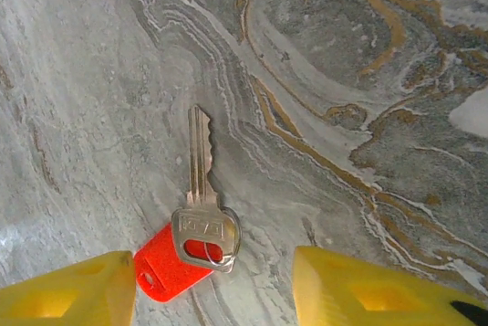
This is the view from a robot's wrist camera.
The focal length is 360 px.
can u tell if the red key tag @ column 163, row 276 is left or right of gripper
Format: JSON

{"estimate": "left"}

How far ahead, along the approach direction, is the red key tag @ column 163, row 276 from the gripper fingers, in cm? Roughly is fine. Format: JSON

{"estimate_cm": 3}

